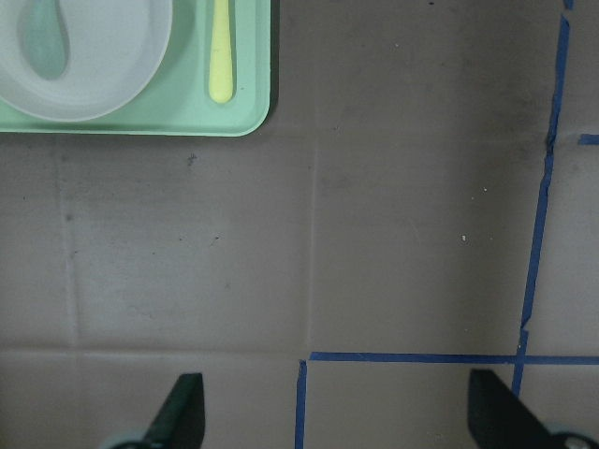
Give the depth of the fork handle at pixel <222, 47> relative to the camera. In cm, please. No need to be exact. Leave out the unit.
40

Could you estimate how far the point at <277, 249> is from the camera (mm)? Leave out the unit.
445

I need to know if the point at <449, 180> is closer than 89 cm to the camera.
Yep

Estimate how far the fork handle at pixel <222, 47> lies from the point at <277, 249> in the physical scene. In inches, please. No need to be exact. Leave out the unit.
8

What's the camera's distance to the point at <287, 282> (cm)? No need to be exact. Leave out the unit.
45

